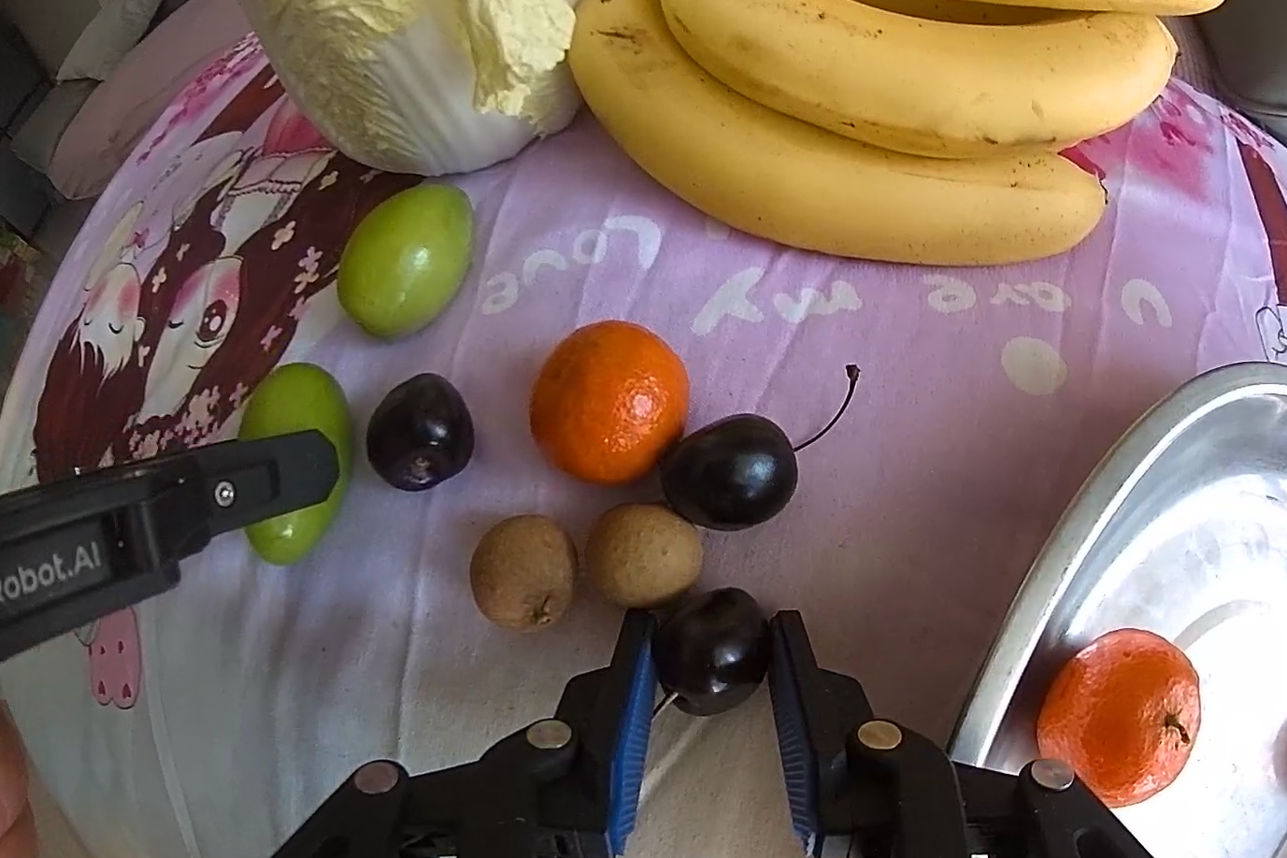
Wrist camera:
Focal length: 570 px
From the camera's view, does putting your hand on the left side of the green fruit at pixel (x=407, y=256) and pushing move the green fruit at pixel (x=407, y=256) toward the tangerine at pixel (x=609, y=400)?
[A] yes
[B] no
A
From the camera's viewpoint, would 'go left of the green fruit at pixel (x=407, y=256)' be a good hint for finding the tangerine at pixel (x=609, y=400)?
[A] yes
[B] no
B
